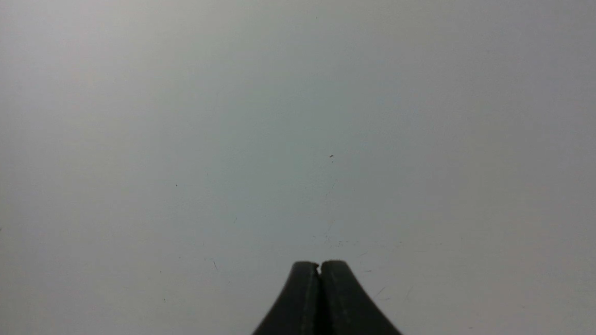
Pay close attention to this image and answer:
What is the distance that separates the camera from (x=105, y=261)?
1.327ft

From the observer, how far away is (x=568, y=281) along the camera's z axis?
0.36 m

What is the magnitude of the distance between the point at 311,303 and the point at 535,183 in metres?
0.32

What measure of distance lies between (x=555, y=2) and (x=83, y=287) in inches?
17.49

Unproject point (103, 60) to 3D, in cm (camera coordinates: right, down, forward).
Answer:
(-16.1, -8.8, 39.1)

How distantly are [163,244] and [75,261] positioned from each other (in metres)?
0.08

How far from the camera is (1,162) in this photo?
0.41m

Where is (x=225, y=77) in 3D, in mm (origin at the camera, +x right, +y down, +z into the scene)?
(-59, -73, 379)

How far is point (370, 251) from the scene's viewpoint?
37.4cm

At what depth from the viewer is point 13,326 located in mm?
421

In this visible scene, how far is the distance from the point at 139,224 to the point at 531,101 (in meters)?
0.33

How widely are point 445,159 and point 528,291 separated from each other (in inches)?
4.80

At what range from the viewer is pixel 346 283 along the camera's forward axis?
0.10m

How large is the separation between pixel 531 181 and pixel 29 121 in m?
0.41

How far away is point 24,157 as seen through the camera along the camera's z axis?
1.337 feet

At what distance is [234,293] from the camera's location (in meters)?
0.39

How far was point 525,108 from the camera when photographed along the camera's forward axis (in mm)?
354

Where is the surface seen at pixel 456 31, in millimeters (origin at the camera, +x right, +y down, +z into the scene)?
(120, -103, 356)
